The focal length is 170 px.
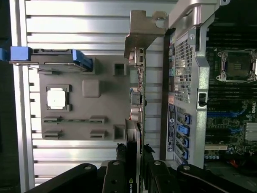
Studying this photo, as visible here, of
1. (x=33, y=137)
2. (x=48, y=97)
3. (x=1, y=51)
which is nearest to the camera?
(x=1, y=51)

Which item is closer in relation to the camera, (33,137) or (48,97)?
(48,97)

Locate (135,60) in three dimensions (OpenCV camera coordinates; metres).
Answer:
(0.006, -0.031, 0.142)

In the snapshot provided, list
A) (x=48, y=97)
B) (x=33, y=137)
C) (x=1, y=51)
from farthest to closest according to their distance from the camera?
(x=33, y=137) → (x=48, y=97) → (x=1, y=51)

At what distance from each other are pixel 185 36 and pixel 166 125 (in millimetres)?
209

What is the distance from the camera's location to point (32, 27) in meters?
0.395

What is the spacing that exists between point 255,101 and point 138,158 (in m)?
0.413

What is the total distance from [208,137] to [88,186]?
39.0cm

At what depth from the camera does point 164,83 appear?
0.399 metres

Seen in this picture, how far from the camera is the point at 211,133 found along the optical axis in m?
0.410

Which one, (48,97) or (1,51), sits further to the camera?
(48,97)

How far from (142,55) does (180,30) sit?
23.5cm

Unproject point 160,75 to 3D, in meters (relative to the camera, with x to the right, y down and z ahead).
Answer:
(0.080, -0.052, 0.413)

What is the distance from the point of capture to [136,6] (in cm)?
39.6

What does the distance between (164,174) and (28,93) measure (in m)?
0.415

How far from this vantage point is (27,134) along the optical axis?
413mm

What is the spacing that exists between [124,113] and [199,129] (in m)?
0.200

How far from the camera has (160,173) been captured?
0.094 meters

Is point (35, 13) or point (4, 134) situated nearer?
point (35, 13)

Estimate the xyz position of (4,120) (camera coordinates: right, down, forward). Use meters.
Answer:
(-0.955, 0.182, 1.245)

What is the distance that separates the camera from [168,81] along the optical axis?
39.8 centimetres

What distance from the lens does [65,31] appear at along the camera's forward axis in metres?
0.397

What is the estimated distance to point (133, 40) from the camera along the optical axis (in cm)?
12.2
